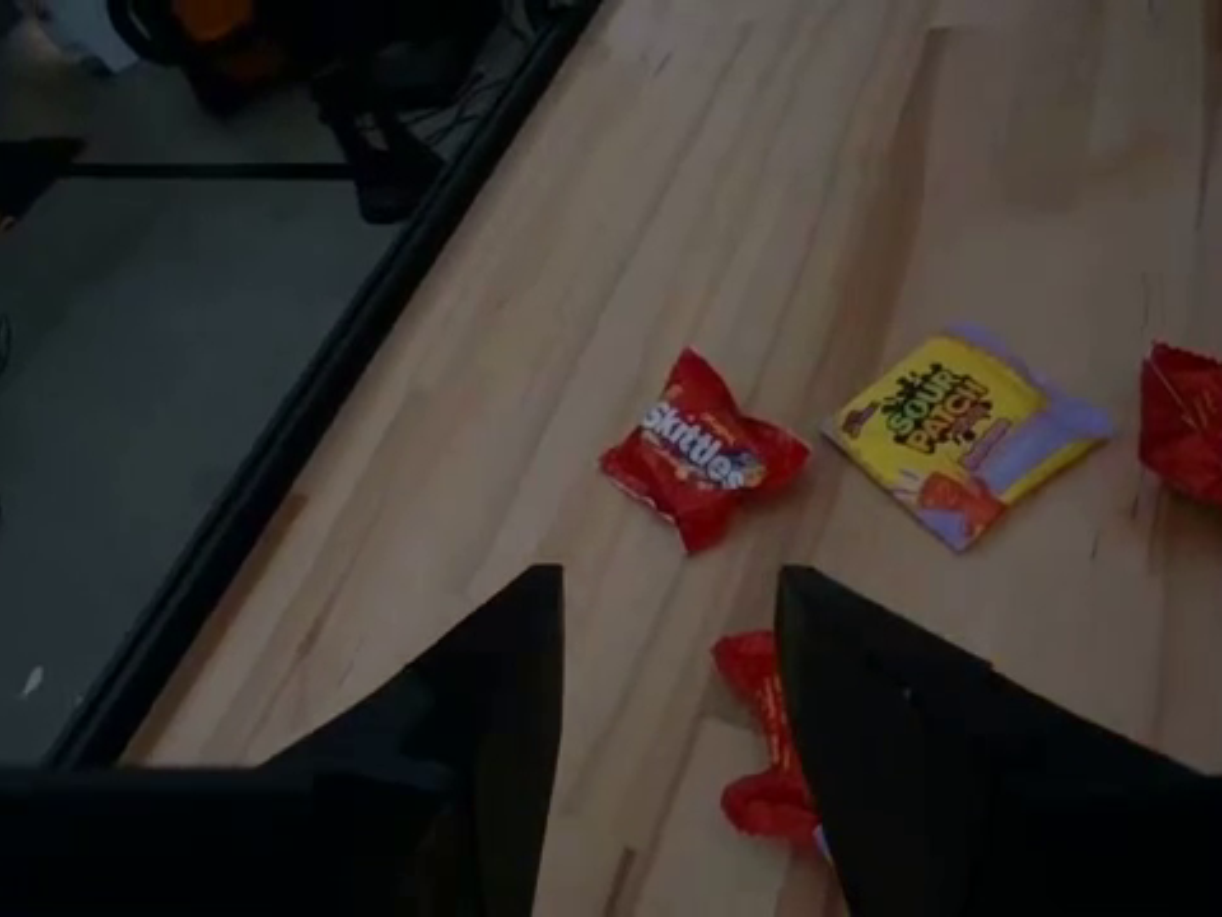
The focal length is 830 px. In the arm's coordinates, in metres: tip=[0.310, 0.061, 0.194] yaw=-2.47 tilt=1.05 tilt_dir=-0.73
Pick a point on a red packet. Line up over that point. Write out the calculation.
Red packet: at (770, 803)
Spot straight below the gripper: (816, 905)
Error right in the image: about -0.009 m
Error up in the image: about 0.025 m
Image right, in the arm's axes = (cos(yaw), sin(yaw)) = (cos(-2.47), sin(-2.47)) = (-0.783, -0.622)
Image up, in the arm's axes = (-sin(yaw), cos(yaw)) = (0.622, -0.783)
Move = error right * image right + error up * image up = -0.009 * (-0.783, -0.622) + 0.025 * (0.622, -0.783) = (0.023, -0.014) m
Goal = tip + move = (0.310, 0.061) + (0.023, -0.014) = (0.333, 0.047) m
Length of the move = sqrt(0.023^2 + (-0.014)^2) = 0.027 m
Lined up already (within 0.02 m)? 0.027 >= 0.02, so no
